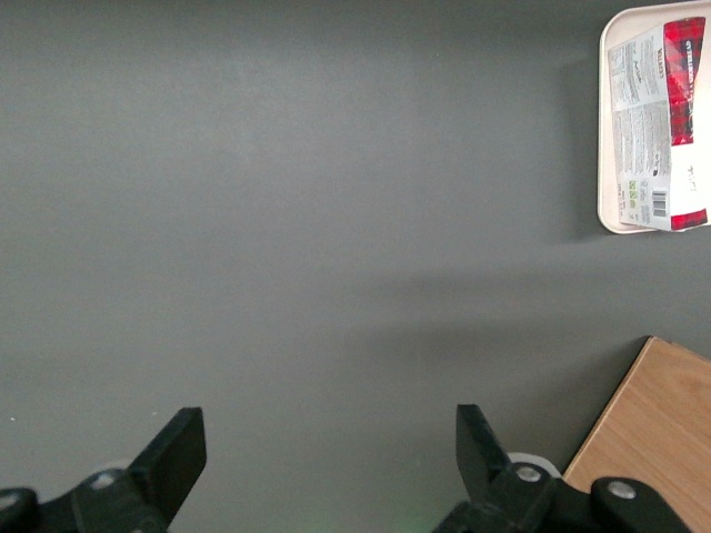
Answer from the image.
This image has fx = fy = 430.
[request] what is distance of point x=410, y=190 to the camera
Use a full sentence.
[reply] Point x=410, y=190 appears at a camera distance of 550 mm.
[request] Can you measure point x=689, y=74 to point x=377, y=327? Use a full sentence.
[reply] The direct distance between point x=689, y=74 and point x=377, y=327 works out to 438 mm.
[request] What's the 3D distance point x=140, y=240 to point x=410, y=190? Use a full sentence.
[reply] Point x=140, y=240 and point x=410, y=190 are 358 mm apart.
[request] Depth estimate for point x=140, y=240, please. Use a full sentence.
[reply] The depth of point x=140, y=240 is 563 mm.
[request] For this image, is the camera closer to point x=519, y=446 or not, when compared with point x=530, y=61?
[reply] No
